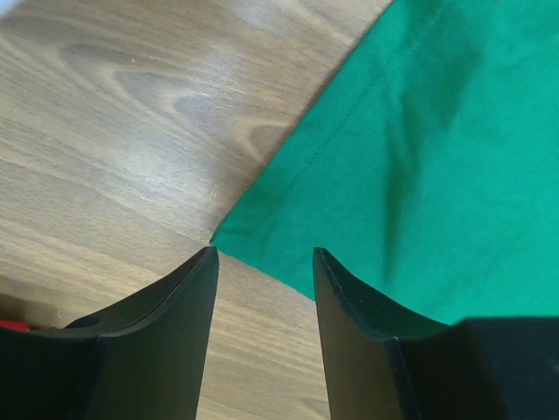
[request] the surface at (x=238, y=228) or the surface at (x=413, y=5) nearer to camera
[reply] surface at (x=413, y=5)
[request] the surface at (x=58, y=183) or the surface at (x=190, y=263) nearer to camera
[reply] surface at (x=190, y=263)
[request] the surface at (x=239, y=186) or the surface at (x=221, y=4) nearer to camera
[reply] surface at (x=221, y=4)
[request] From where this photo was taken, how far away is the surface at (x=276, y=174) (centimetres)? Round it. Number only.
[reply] 17
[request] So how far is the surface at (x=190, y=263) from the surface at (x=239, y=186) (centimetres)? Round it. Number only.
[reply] 6
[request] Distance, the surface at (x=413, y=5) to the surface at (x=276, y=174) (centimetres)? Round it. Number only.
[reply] 9
